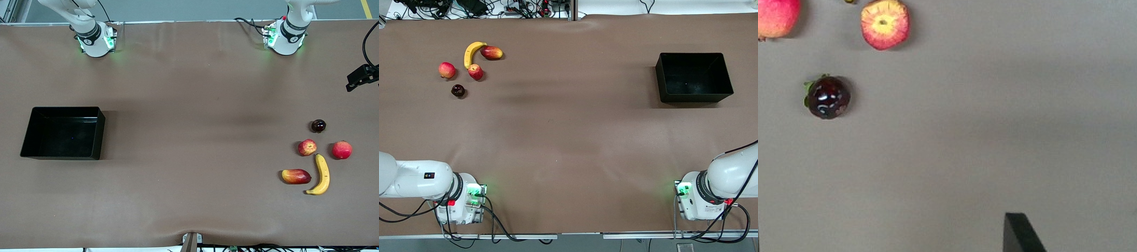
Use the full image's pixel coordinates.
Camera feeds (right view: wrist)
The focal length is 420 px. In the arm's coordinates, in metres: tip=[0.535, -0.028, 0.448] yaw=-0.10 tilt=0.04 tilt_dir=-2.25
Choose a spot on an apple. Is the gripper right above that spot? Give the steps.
Apple: pixel (883, 23)
Where the gripper would land: (907, 81)
Offset right in the image ≈ -0.028 m
Offset up in the image ≈ 0.085 m
Image right, in the arm's axes = (cos(yaw), sin(yaw)) = (cos(-0.10), sin(-0.10)) = (0.995, -0.100)
Image up, in the arm's axes = (-sin(yaw), cos(yaw)) = (0.100, 0.995)
Move = offset right × image right + offset up × image up = -0.028 × (0.995, -0.100) + 0.085 × (0.100, 0.995) = (-0.019, 0.087) m
Target = tip + move = (0.535, -0.028) + (-0.019, 0.087) = (0.516, 0.059) m
Distance to move = √((-0.019)² + 0.087²) = 0.089 m
Lined up (within 0.02 m)? 0.089 ≥ 0.02, so no
